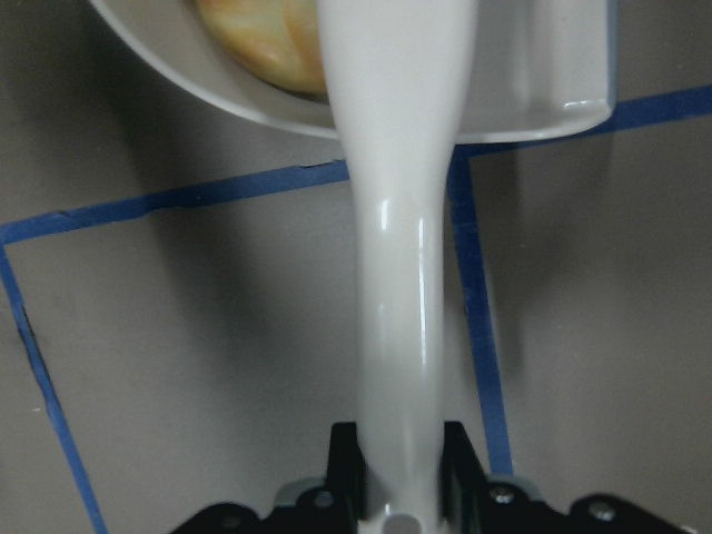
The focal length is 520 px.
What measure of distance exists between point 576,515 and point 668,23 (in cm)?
15.9

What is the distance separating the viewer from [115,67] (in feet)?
0.73

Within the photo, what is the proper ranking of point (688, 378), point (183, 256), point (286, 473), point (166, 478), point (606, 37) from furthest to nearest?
point (166, 478)
point (286, 473)
point (183, 256)
point (688, 378)
point (606, 37)

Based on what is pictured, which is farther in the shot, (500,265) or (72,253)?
(72,253)

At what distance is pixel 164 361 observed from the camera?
0.26 meters

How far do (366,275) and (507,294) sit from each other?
100 millimetres

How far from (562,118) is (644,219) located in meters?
0.05

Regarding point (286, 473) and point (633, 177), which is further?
point (286, 473)

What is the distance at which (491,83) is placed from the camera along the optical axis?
184mm

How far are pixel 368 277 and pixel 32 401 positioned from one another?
10.17 inches

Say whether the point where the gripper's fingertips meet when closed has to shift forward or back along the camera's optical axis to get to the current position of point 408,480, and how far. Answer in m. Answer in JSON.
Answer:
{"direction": "back", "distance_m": 0.031}

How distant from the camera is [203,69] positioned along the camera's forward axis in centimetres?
17.0

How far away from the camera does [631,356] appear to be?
0.20 metres

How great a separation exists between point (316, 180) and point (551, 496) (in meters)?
0.17

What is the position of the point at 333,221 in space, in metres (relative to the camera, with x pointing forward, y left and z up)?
(0.219, 0.010, 0.020)

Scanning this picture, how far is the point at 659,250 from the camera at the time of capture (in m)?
0.19

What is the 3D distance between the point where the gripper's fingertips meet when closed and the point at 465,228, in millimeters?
92

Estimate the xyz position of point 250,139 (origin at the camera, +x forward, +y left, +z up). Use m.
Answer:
(0.218, 0.045, 0.055)

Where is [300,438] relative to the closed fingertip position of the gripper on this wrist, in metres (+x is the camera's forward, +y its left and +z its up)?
(0.094, 0.040, -0.026)

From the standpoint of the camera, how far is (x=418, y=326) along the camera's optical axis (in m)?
0.13

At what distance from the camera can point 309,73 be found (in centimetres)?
17.5

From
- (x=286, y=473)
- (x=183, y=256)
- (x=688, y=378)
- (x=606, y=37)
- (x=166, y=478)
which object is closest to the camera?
(x=606, y=37)

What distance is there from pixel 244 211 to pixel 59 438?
0.607 feet

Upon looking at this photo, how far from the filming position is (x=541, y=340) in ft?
0.69

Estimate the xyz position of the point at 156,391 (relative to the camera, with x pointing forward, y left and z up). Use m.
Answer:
(0.268, 0.104, -0.064)

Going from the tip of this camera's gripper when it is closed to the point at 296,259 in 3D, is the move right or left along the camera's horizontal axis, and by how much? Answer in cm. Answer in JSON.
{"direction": "left", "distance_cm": 3.9}

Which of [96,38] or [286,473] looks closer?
[96,38]
